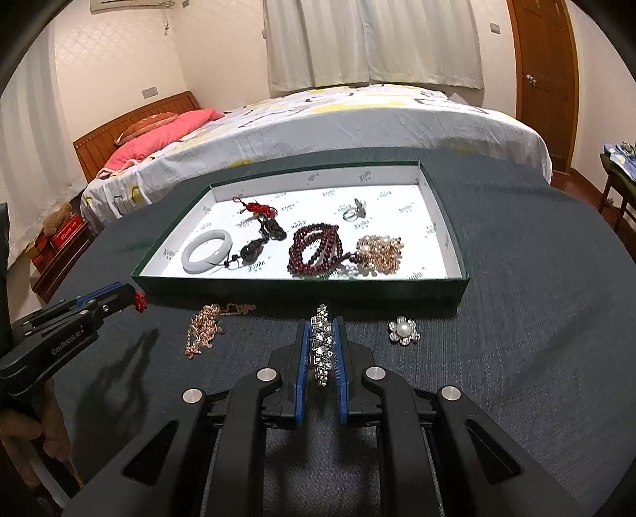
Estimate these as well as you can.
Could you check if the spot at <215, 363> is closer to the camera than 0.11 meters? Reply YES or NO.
NO
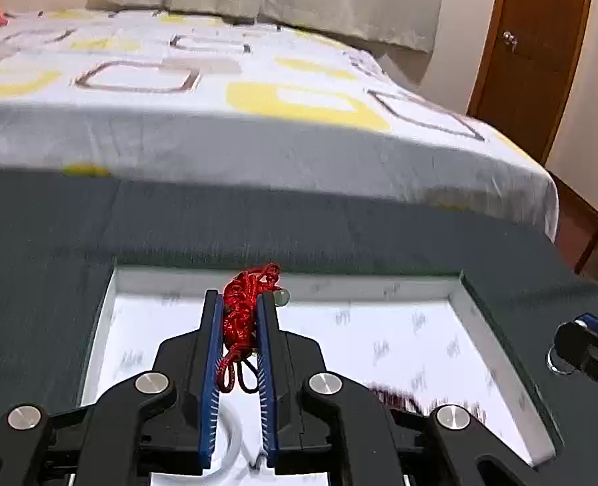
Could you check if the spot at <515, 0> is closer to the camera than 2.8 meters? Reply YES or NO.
YES
